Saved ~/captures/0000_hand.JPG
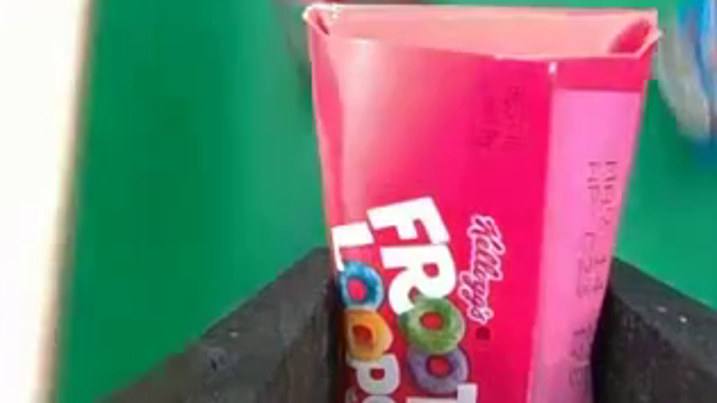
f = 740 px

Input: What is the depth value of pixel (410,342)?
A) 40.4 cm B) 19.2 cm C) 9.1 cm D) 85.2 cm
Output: C
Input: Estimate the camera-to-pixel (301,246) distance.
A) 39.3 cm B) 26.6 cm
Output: A
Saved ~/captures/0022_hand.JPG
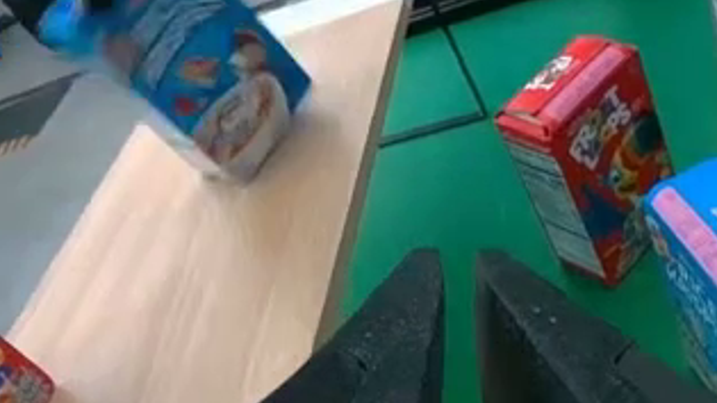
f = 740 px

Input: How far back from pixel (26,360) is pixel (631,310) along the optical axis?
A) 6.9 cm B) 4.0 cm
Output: A
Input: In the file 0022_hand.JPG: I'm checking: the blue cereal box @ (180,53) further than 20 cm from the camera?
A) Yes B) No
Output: A
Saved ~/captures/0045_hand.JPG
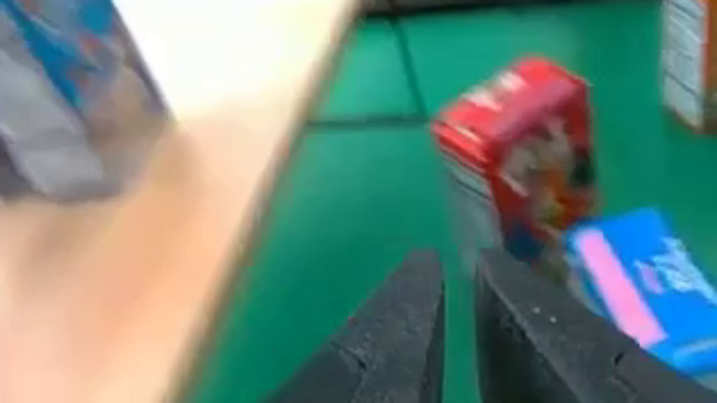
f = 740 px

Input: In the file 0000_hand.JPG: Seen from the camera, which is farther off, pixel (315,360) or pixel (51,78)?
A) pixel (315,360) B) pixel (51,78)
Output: B
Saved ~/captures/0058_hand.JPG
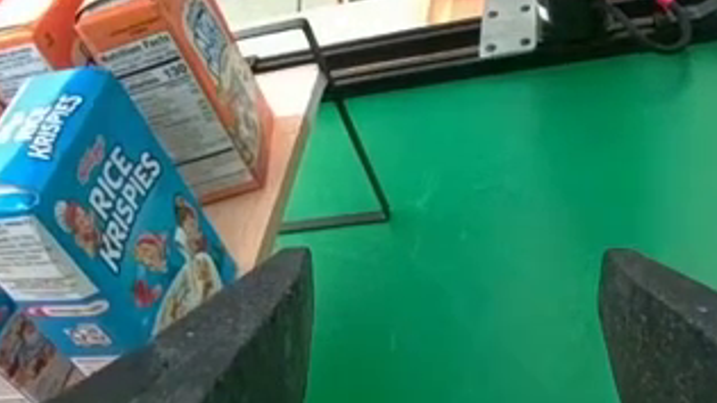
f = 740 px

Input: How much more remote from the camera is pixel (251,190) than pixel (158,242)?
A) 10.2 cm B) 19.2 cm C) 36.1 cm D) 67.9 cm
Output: A
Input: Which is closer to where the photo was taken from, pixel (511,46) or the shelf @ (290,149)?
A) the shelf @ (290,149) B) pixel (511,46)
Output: A
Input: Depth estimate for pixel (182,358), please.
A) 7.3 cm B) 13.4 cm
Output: A
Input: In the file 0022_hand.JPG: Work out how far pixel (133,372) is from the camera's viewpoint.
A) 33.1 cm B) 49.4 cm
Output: A
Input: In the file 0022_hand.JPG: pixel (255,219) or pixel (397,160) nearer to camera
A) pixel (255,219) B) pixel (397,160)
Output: A
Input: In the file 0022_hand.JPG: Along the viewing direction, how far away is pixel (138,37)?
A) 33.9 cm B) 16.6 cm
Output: A
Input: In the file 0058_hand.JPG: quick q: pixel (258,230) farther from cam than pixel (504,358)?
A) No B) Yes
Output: A
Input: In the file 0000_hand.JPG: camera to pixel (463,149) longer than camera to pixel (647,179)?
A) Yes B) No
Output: B
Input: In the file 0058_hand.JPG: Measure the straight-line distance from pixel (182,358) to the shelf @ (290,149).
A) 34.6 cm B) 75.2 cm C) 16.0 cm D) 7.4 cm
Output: A
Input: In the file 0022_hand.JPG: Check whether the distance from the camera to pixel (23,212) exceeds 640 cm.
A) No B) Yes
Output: A
